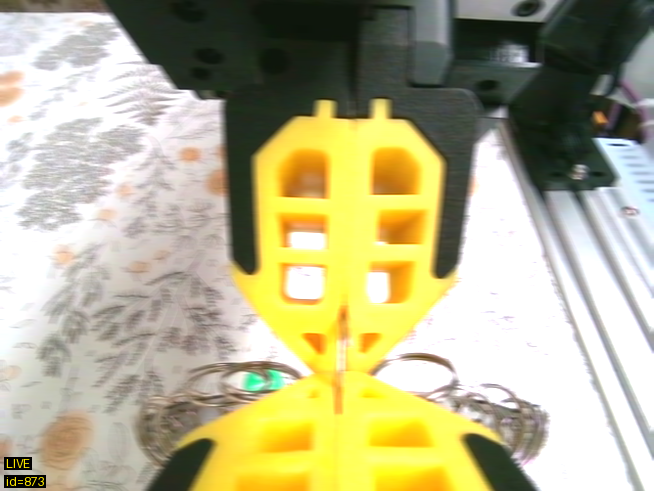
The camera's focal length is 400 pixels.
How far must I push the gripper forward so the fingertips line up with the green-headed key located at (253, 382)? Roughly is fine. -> 0.11 m
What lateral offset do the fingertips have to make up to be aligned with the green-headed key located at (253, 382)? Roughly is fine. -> left 0.05 m
